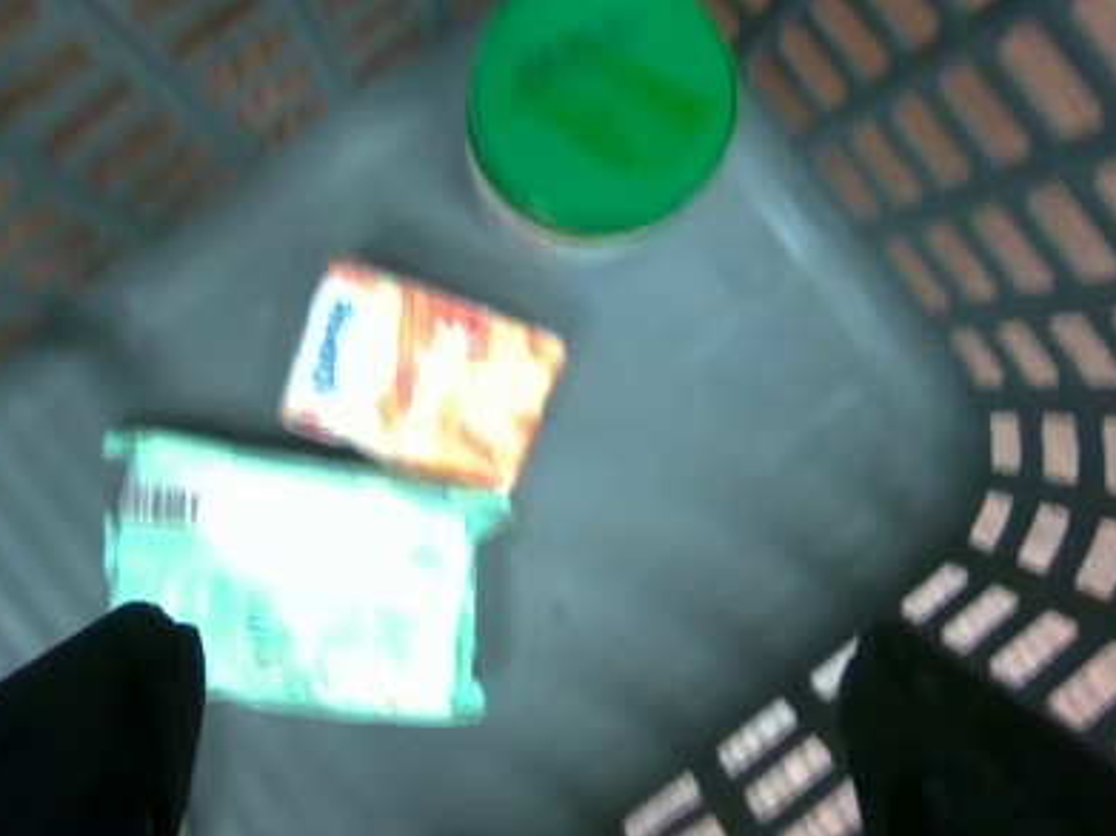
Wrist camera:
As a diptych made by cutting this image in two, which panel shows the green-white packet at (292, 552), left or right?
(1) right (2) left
(2) left
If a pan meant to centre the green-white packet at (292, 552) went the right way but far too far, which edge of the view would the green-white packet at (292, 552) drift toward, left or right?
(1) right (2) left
(1) right
